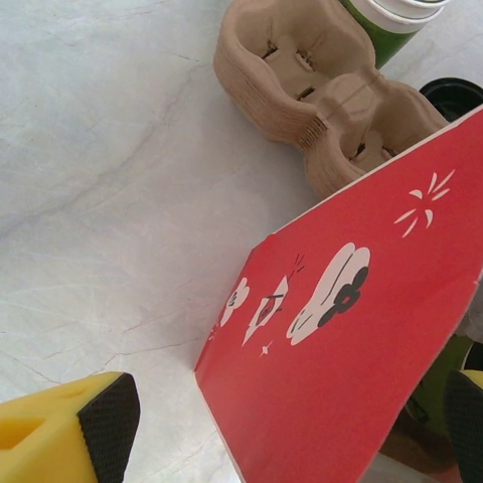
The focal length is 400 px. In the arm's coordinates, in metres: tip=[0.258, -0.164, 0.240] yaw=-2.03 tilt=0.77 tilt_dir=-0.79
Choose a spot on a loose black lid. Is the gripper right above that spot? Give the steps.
Loose black lid: pixel (455, 96)
Spot straight below the gripper: (203, 365)
Gap right in the picture ≈ 0.219 m
Gap up in the picture ≈ 0.241 m
Picture right, in the arm's axes = (cos(yaw), sin(yaw)) = (cos(-2.03), sin(-2.03)) = (-0.443, -0.896)
Picture up, in the arm's axes = (-sin(yaw), cos(yaw)) = (0.896, -0.443)
Move = gap right · picture right + gap up · picture up = 0.219 · (-0.443, -0.896) + 0.241 · (0.896, -0.443) = (0.119, -0.303) m
Goal = tip + move = (0.258, -0.164) + (0.119, -0.303) = (0.377, -0.467) m
Length of the move = √(0.119² + (-0.303)²) = 0.326 m
Lined up (within 0.02 m)? 0.326 ≥ 0.02, so no
